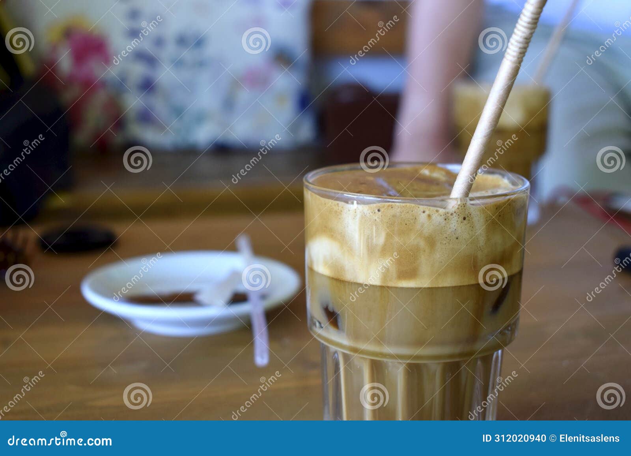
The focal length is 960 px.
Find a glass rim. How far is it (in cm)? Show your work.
Location: (452, 167)
Edge pixels: (302, 180), (529, 186)
Size in pixels = √((529 - 302)² + (186 - 180)²) = 227 px
Real size ≈ 9.6 cm
Distance = focal length × real size / size in pixels = 960 × 9.6 / 227 = 40.6 cm
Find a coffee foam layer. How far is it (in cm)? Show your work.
Location: (413, 230)
Edge pixels: (307, 228), (524, 230)
Size in pixels = √((524 - 307)² + (230 - 228)²) = 217 px
Real size ≈ 8.7 cm
Distance = focal length × real size / size in pixels = 960 × 8.7 / 217 = 38.5 cm
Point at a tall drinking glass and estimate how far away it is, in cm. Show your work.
Location: (412, 288)
Edge pixels: (412, 163), (414, 417)
Size in pixels = √((414 - 412)² + (417 - 163)²) = 254 px
Real size ≈ 10.4 cm
Distance = focal length × real size / size in pixels = 960 × 10.4 / 254 = 39.3 cm
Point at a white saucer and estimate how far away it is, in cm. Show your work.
Location: (179, 281)
Edge pixels: (83, 292), (298, 286)
Size in pixels = √((298 - 83)² + (292 - 286)²) = 215 px
Real size ≈ 12.0 cm
Distance = focal length × real size / size in pixels = 960 × 12.0 / 215 = 53.6 cm
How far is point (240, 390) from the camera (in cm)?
44.5
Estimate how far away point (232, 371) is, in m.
0.461
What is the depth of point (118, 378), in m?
0.456
